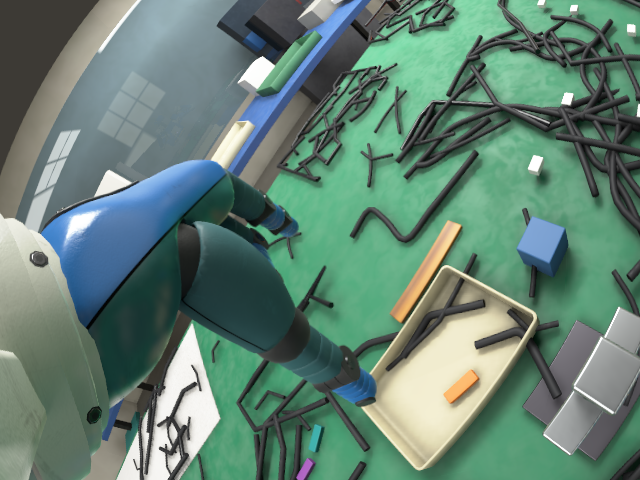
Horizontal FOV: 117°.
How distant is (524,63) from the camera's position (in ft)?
1.569

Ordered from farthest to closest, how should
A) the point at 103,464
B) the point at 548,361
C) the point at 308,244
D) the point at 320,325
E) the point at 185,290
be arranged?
the point at 103,464 → the point at 308,244 → the point at 320,325 → the point at 548,361 → the point at 185,290

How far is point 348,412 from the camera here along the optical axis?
457mm

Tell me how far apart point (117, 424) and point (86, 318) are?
108.87 inches

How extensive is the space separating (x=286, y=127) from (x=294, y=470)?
10.935 ft

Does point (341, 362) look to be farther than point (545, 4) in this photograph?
No

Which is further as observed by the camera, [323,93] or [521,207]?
[323,93]

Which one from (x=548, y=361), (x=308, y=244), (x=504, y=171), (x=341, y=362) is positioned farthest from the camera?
(x=308, y=244)

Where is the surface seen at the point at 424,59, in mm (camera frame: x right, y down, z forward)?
(291, -503, 742)

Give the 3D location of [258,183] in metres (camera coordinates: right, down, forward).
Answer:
(-0.664, -0.610, 3.310)

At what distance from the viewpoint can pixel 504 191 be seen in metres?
0.427

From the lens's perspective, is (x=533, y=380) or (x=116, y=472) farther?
(x=116, y=472)

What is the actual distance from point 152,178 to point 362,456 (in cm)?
48.0

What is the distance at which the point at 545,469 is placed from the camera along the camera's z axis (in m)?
0.220

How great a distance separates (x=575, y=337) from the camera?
262 millimetres

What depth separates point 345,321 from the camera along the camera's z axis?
0.556 m

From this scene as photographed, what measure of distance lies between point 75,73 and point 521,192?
347.8cm

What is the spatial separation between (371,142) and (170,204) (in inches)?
28.59

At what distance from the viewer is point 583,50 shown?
14.44 inches

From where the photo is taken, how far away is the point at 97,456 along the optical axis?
7.479 feet

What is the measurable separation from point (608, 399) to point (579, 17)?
30.68 inches

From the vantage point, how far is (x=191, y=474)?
67.3 centimetres

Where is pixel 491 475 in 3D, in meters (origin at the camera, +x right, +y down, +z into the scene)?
(0.205, 0.282, 0.261)
